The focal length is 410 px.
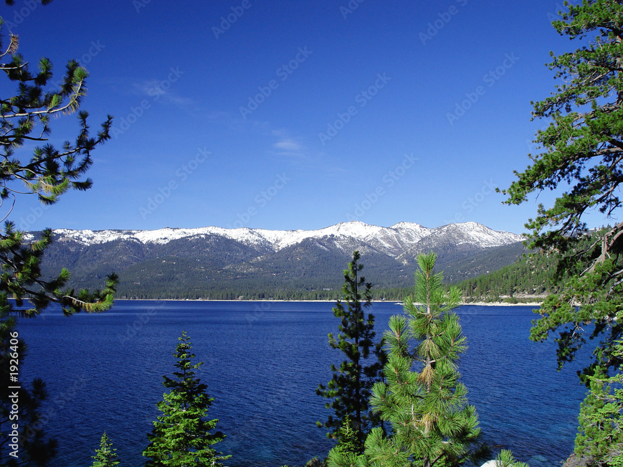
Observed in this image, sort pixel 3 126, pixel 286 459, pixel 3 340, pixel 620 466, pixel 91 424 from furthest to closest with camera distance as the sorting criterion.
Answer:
pixel 91 424 > pixel 286 459 > pixel 620 466 > pixel 3 126 > pixel 3 340

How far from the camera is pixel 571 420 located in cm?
3528

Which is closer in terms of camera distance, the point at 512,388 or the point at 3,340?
the point at 3,340

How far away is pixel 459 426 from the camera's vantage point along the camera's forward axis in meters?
7.29

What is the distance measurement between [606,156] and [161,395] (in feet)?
145

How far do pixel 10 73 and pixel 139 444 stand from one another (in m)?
31.0

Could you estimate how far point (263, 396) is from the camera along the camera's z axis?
43750mm

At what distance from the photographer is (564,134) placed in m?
11.2

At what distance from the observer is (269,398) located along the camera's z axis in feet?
141

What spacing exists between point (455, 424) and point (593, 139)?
795cm

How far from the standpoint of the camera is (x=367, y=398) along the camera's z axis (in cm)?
2227

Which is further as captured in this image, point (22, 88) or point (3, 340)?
point (22, 88)

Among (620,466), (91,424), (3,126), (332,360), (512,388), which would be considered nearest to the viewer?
(3,126)

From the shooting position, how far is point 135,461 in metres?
28.1

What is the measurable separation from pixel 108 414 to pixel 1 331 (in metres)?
37.6

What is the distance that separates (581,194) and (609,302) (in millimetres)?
3169

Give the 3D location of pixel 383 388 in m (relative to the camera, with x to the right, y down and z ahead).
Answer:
(1.43, 3.08, 8.16)

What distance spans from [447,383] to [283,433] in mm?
30037

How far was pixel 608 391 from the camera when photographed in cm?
1113

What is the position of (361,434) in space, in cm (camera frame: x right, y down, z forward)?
(257, 1044, 2123)

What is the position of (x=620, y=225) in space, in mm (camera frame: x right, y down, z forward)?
(8450, -230, 11195)

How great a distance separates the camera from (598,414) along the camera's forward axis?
10055mm

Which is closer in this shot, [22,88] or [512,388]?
[22,88]
